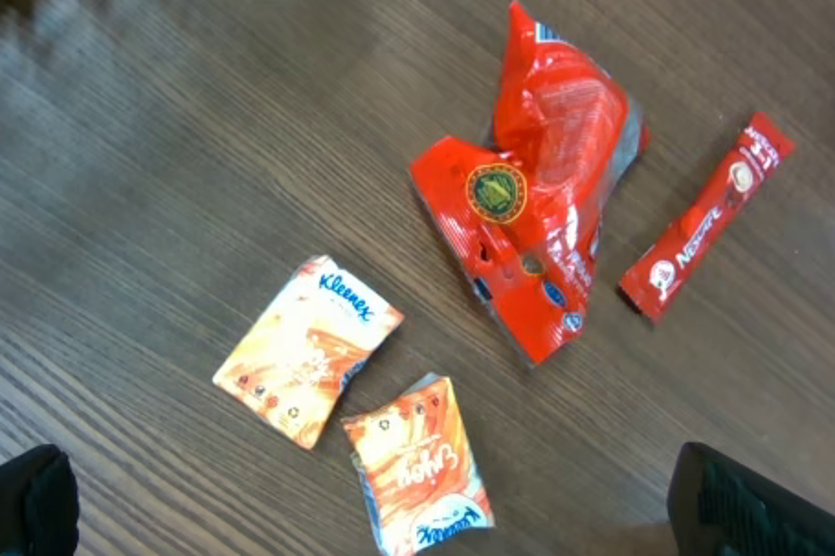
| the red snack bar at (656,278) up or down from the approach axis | Down. |
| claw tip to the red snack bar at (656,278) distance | 27.7 cm. |
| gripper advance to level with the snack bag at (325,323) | 14.9 cm. |
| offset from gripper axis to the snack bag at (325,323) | 2.0 cm left, then 6.2 cm down. |
